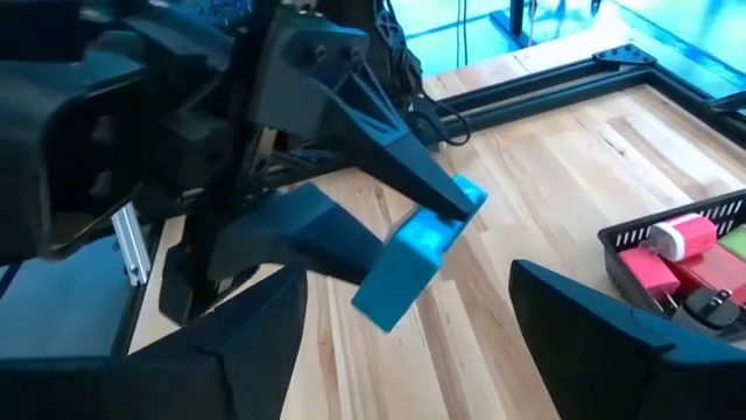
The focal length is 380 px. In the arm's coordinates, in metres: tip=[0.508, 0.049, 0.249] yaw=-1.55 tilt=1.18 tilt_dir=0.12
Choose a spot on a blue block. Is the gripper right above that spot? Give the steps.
Blue block: pixel (416, 252)
Where the gripper would land: (418, 276)
Error right in the image ≈ 0.001 m
Error up in the image ≈ 0.004 m
Image right, in the arm's axes = (cos(yaw), sin(yaw)) = (cos(-1.55), sin(-1.55)) = (0.021, -1.000)
Image up, in the arm's axes = (-sin(yaw), cos(yaw)) = (1.000, 0.021)
Move = error right × image right + error up × image up = 0.001 × (0.021, -1.000) + 0.004 × (1.000, 0.021) = (0.004, -0.001) m
Goal = tip + move = (0.508, 0.049) + (0.004, -0.001) = (0.512, 0.048) m
Length of the move = √(0.004² + (-0.001)²) = 0.004 m
Lined up (within 0.02 m)? 0.004 < 0.02, so yes
